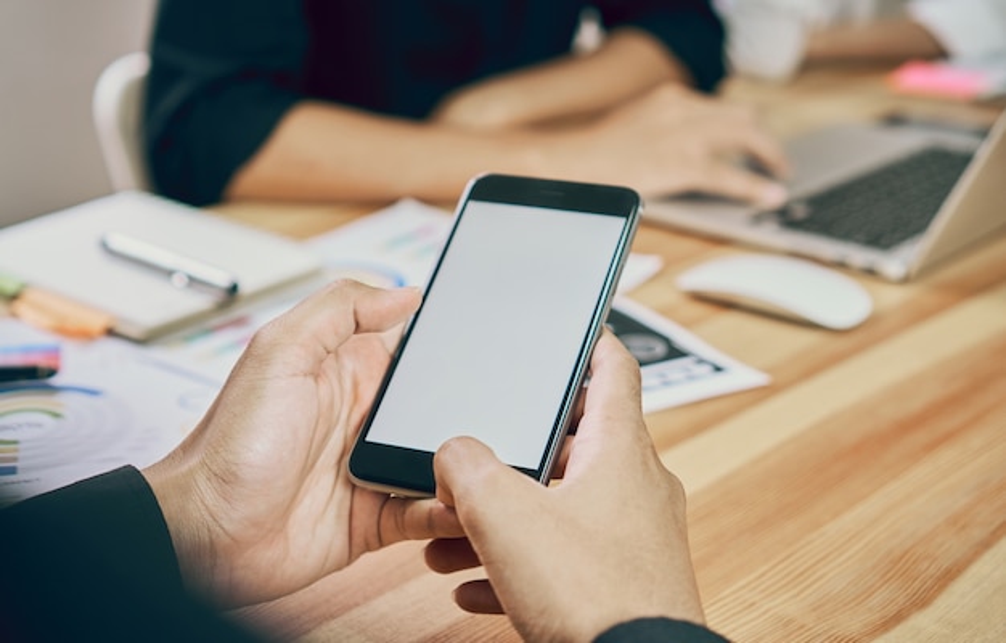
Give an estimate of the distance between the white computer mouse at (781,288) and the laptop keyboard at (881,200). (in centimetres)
18.4 cm
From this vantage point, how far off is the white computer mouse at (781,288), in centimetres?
98.6 cm
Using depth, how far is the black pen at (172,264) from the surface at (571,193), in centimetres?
28.1 cm
